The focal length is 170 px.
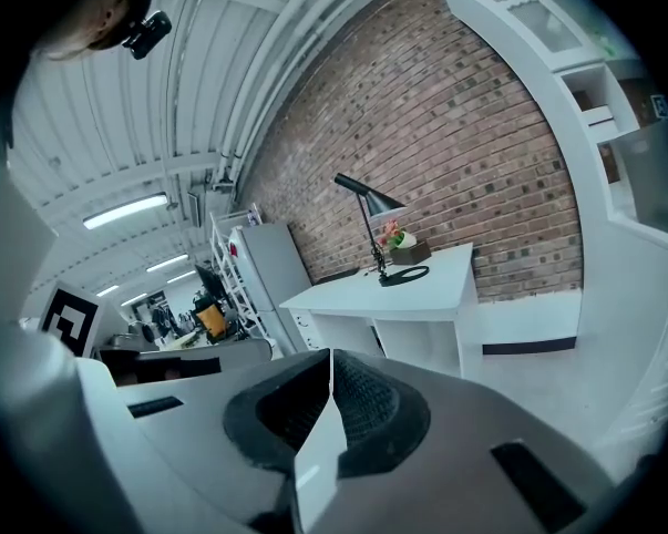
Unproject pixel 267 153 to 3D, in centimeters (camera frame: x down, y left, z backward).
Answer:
(-127.6, 74.3, -160.5)

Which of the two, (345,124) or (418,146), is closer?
(418,146)

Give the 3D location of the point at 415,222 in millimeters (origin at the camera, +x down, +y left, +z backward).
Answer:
(-263, -476, -902)

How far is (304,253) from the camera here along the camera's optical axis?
177.2cm

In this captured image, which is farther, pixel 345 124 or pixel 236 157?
pixel 236 157

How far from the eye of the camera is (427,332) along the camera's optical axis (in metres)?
0.889

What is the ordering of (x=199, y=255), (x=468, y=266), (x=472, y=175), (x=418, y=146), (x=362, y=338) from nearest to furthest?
1. (x=468, y=266)
2. (x=472, y=175)
3. (x=418, y=146)
4. (x=362, y=338)
5. (x=199, y=255)

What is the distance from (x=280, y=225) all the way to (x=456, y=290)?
1626 millimetres

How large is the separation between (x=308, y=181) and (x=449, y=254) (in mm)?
1217

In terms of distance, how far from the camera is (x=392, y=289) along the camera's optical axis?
1.979ft

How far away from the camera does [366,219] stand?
659 mm

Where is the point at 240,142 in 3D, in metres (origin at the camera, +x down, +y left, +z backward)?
(-1.338, 0.992, -1.420)

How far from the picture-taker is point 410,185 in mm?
846

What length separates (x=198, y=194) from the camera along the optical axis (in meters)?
2.037

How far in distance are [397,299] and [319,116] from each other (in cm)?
139.0

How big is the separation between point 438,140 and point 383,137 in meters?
0.315

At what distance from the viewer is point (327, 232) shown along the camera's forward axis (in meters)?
1.426

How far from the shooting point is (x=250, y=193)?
218.7cm

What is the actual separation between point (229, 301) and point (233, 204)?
5.972 ft

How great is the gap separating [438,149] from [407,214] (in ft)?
1.301

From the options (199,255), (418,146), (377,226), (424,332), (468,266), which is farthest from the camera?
(199,255)

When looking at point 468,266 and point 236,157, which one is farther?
point 236,157

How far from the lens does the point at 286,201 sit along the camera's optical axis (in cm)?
167.1
